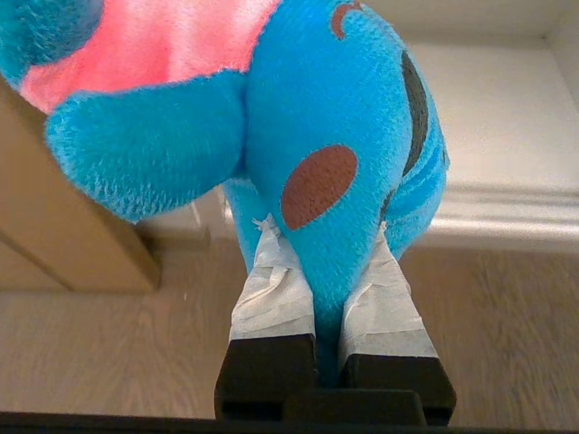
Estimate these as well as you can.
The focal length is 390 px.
Please verify whether the lens is less than 14 in from pixel (x=145, y=258).

No.

Please verify whether the lens is less than 20 in from pixel (x=139, y=344).

No.

Please verify whether the lens is less than 20 in from pixel (x=504, y=276).

No.

